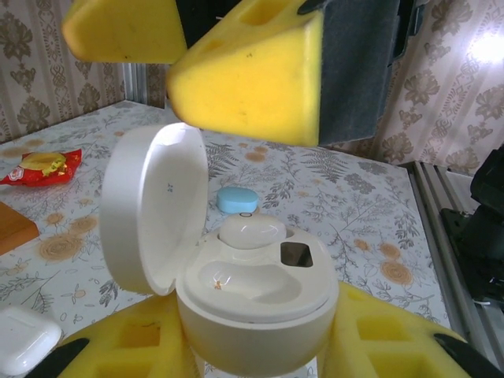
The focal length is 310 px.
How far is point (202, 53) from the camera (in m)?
0.072
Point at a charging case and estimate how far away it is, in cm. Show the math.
Location: (256, 307)
Edges: (109, 162), (317, 352)
Size in pixels = √((317 − 109)² + (352 − 162)²) = 282 px
Real size ≈ 5.8 cm
Depth = focal length × real size ÷ size in pixels = 310 × 5.8 ÷ 282 = 6.4 cm
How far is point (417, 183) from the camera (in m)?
0.614
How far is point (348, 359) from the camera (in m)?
0.055
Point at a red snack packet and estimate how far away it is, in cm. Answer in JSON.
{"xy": [39, 168], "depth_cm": 42.3}
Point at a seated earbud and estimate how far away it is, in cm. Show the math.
Location: (244, 230)
Edges: (220, 231), (286, 231)
Size in pixels = 286 − 220 = 66 px
Real size ≈ 2.0 cm
Depth = focal length × real size ÷ size in pixels = 310 × 2.0 ÷ 66 = 9.4 cm
